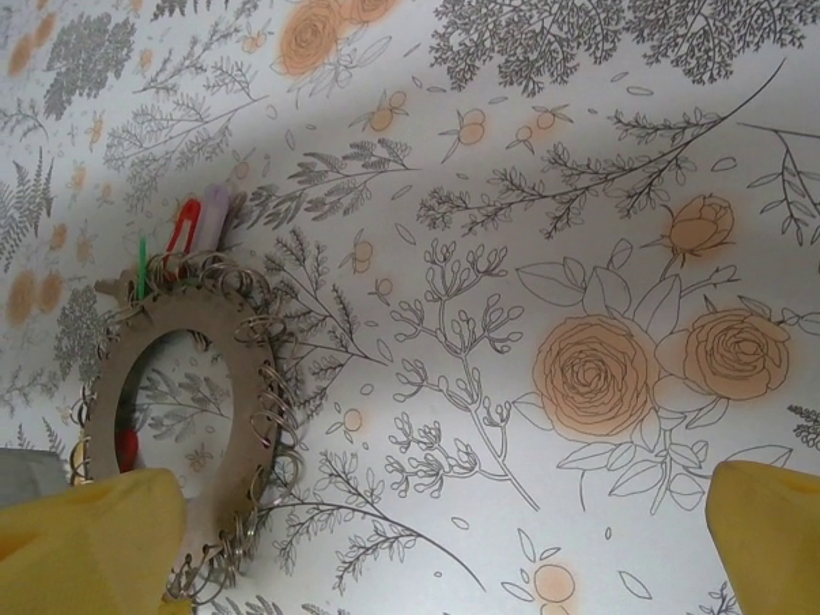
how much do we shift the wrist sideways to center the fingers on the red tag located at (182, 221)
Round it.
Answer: It's 14 cm to the left.
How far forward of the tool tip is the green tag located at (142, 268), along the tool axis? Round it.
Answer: 20 cm forward.
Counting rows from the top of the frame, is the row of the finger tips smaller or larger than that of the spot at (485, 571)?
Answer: The row number is smaller for the finger tips.
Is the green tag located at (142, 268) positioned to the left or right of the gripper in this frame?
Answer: Should be left.
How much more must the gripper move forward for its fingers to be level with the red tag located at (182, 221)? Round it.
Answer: Roughly 21 cm.
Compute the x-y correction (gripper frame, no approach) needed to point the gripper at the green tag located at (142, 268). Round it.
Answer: You'd move 16 cm to the left and 4 cm down.
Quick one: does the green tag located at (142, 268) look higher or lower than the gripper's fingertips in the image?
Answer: In the image, the green tag located at (142, 268) appears higher than the gripper's fingertips.
